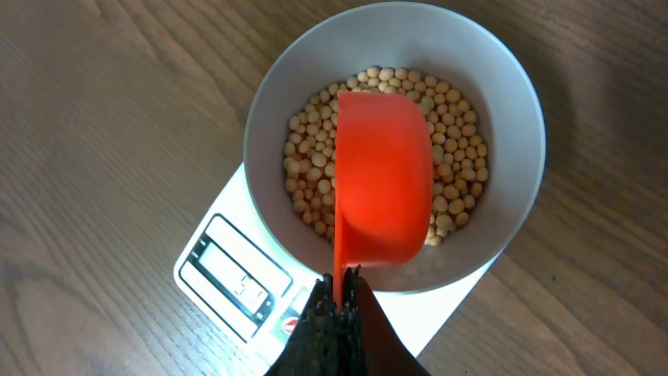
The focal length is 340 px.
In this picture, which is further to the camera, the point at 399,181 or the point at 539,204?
the point at 539,204

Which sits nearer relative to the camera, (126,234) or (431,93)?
(431,93)

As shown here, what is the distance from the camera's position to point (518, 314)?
0.20 m

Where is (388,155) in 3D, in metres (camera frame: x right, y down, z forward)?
(0.017, -0.009, 0.098)

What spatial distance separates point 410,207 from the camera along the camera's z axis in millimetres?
97

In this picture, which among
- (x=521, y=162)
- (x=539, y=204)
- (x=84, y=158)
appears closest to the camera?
(x=521, y=162)

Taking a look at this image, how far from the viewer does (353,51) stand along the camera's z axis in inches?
6.39

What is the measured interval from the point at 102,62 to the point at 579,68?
0.35 m

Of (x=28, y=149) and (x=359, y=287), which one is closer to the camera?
(x=359, y=287)

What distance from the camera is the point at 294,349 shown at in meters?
0.06

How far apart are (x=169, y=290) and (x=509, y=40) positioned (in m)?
0.28

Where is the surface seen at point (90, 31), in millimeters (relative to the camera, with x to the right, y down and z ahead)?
(-202, -130, 282)

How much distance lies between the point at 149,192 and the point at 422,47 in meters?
0.22

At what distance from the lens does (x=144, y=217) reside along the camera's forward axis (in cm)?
25.5

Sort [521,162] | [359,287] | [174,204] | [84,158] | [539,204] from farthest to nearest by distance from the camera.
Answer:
[84,158] > [174,204] > [539,204] > [521,162] > [359,287]

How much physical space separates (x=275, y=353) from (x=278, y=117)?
14.3 cm

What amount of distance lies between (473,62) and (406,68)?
38 mm

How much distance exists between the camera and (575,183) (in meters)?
0.19

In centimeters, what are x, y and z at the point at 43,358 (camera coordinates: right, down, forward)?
(-22.7, 13.6, 26.5)

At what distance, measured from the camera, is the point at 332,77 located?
174 millimetres

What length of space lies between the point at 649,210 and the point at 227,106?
0.27 meters

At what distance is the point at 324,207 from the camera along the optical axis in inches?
6.74

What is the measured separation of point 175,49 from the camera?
262 mm
